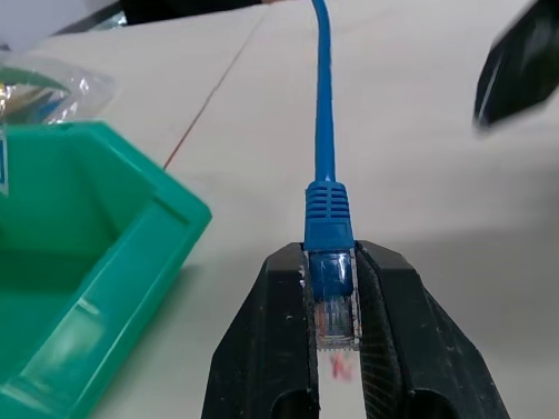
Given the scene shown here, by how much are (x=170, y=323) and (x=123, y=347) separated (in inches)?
1.37

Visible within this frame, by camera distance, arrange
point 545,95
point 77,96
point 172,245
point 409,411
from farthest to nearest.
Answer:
point 77,96
point 172,245
point 545,95
point 409,411

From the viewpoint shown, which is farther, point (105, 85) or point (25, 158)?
point (105, 85)

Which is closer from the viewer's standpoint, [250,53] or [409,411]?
[409,411]

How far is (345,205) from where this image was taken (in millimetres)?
107

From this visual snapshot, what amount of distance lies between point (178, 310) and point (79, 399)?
0.062 meters

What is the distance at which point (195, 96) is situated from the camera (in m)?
0.393

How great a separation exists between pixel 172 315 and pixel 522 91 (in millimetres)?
163

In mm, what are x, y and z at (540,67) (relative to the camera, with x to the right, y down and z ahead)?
(84, -46, 141)

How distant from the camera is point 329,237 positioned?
0.099m

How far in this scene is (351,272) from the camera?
92 mm

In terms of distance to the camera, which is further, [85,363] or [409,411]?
[85,363]

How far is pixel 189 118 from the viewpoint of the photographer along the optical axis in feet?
1.183

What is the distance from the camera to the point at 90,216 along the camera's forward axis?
0.701 feet

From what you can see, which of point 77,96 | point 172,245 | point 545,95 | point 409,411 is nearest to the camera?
point 409,411

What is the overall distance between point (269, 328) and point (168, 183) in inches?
5.45

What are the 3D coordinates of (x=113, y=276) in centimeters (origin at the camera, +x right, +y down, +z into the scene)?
(-6.3, 2.5, 16.7)

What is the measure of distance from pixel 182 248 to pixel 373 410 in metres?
0.132

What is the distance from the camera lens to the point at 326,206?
106mm

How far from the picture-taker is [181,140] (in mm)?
335

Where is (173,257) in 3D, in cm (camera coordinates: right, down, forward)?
(-4.4, 2.0, 18.6)

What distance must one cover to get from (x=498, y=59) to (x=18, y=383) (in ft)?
0.607

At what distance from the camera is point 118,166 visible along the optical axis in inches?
7.39
